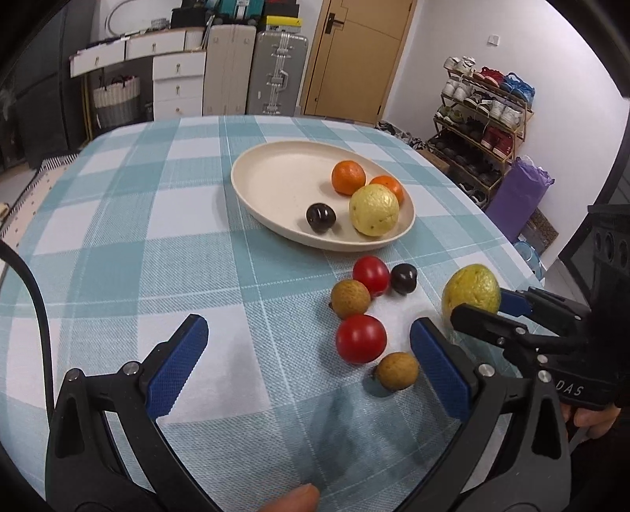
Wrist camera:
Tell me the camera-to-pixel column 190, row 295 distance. 6.0 inches.
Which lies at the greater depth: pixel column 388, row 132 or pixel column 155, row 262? Pixel column 388, row 132.
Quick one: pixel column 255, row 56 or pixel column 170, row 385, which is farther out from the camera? Pixel column 255, row 56.
